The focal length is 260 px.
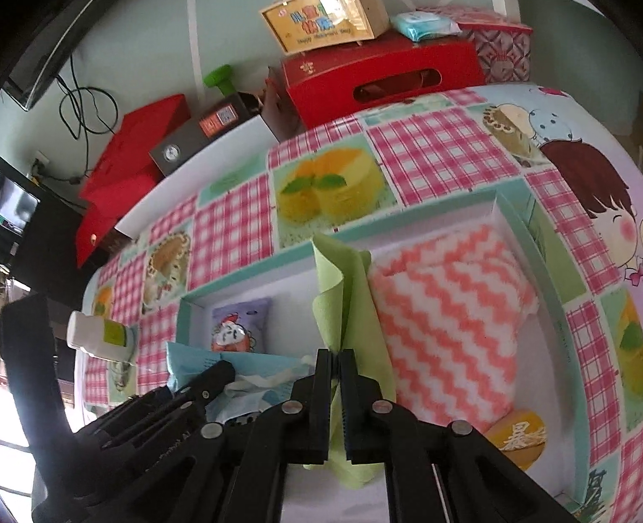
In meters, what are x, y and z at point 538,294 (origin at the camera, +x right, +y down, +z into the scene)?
(0.139, 0.017, 0.121)

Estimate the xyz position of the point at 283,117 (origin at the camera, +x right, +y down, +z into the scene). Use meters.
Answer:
(-0.069, -0.264, 0.416)

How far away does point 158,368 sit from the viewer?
0.801ft

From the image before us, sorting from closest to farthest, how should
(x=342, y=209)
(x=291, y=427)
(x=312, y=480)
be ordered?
(x=291, y=427) < (x=312, y=480) < (x=342, y=209)

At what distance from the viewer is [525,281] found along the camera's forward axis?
0.409ft

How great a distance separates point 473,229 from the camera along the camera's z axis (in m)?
0.157

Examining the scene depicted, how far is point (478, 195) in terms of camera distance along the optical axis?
15.7cm

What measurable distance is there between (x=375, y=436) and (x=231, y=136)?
1.329 ft

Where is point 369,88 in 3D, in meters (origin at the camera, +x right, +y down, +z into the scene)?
(0.072, -0.274, 0.335)

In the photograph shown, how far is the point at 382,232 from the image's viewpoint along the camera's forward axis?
18.5 cm

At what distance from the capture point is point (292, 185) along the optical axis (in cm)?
27.1

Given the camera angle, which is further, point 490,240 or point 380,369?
point 490,240

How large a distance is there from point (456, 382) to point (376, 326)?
0.056 metres

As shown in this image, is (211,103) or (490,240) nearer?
(490,240)

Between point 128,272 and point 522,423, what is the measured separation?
53.5 cm

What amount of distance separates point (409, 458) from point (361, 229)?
6.03 inches

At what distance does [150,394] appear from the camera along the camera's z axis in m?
0.138

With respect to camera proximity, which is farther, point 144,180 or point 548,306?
point 144,180

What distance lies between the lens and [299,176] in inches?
10.73

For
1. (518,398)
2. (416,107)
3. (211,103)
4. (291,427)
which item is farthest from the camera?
(211,103)

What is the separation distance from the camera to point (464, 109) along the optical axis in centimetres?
23.2

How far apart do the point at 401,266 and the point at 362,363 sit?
2.52 inches

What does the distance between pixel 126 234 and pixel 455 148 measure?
2.041 feet
